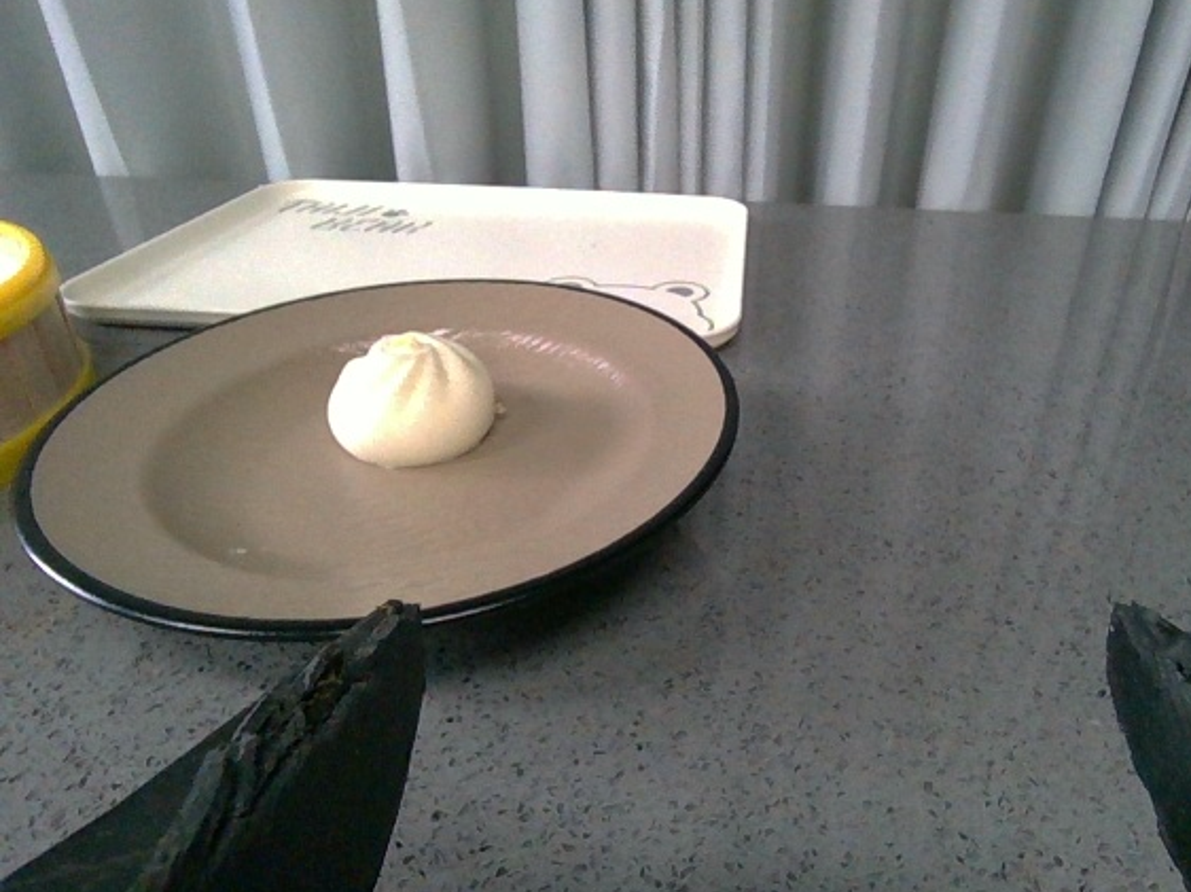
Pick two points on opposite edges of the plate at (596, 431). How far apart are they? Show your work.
Physical size ~ 21.1 cm
Opposite edges: (18, 502), (739, 412)
Size in the image = sqrt((739 - 18)**2 + (502 - 412)**2) = 727 px
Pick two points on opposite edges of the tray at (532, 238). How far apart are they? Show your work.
Physical size ~ 38.9 cm
Opposite edges: (131, 249), (745, 271)
Size in the image = sqrt((745 - 131)**2 + (271 - 249)**2) = 614 px
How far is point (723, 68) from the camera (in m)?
0.654
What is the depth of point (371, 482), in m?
0.301
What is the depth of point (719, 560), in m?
0.295
